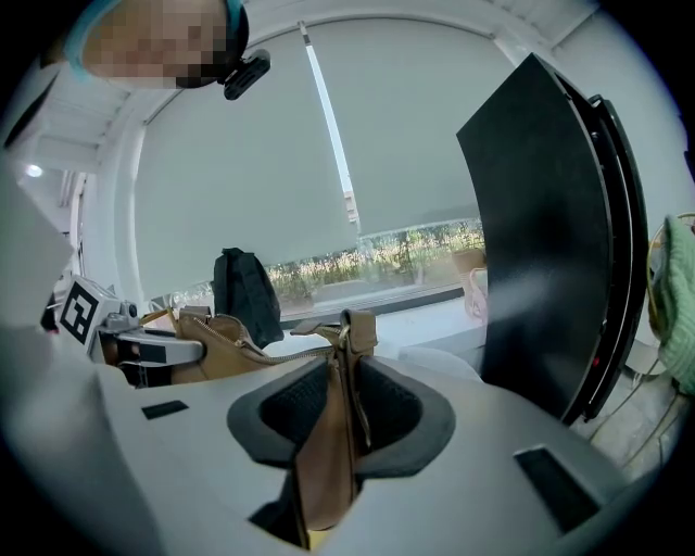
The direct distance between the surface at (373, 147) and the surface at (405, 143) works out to 0.150 metres.
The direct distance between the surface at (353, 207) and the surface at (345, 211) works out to 0.045 metres.
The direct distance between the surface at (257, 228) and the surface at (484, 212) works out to 0.899 metres.
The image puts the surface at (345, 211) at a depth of 0.697 metres.
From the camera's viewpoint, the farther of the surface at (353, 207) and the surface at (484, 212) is the surface at (353, 207).
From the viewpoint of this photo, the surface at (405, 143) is 0.589 metres away.
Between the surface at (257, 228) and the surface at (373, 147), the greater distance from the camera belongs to the surface at (257, 228).
